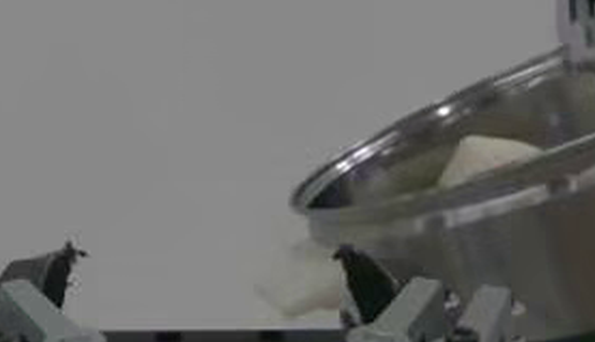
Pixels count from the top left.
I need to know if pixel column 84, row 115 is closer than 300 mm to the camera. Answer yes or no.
no
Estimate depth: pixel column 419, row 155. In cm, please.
48 cm from the camera.
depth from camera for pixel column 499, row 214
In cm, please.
About 30 cm from the camera.
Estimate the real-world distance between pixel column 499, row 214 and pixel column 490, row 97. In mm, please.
The distance is about 190 mm.
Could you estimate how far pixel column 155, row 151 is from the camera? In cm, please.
That's 65 cm.
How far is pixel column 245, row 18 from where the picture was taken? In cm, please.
68 cm or so.
